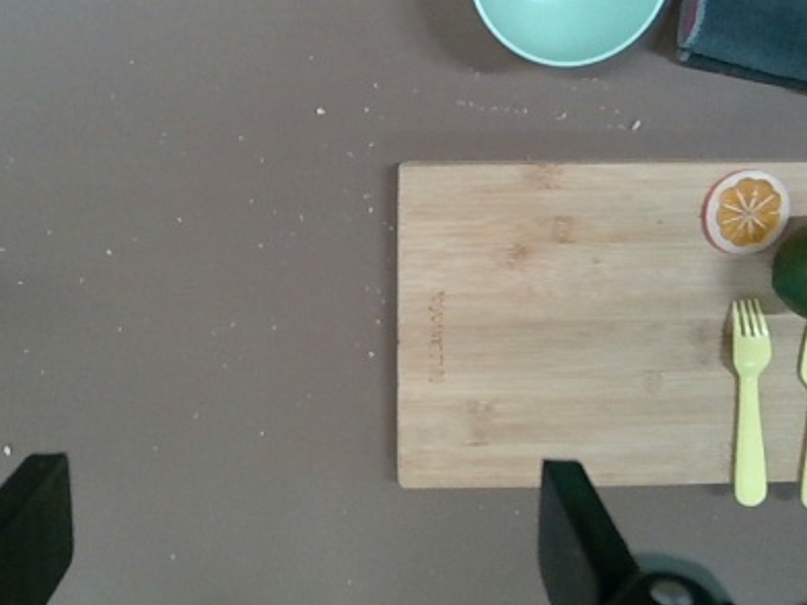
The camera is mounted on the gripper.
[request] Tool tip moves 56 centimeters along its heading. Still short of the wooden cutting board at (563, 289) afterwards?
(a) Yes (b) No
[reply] b
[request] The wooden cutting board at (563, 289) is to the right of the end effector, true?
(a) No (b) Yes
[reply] b
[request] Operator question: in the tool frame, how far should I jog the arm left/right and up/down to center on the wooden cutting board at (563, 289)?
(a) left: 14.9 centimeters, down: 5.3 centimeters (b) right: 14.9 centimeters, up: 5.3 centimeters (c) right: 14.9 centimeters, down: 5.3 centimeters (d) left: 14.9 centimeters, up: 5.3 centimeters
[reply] c
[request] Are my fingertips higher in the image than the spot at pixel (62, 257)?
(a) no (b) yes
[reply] a
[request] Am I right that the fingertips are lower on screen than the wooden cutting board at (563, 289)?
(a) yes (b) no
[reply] a
